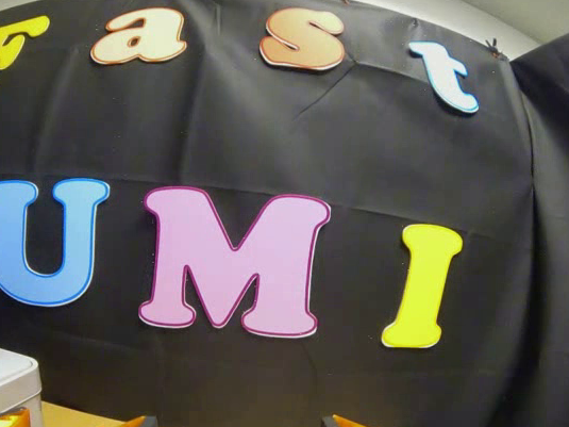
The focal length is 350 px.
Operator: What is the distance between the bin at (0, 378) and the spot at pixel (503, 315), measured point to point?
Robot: 99.1 centimetres
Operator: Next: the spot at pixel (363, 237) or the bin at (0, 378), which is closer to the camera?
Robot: the bin at (0, 378)
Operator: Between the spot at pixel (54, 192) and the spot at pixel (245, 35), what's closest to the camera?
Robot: the spot at pixel (54, 192)
